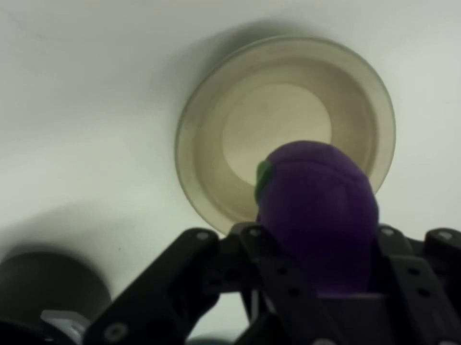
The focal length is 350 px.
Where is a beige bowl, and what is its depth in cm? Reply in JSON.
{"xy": [293, 90], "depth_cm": 27.0}
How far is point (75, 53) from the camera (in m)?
0.246
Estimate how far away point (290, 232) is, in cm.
12.5
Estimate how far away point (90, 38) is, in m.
0.243
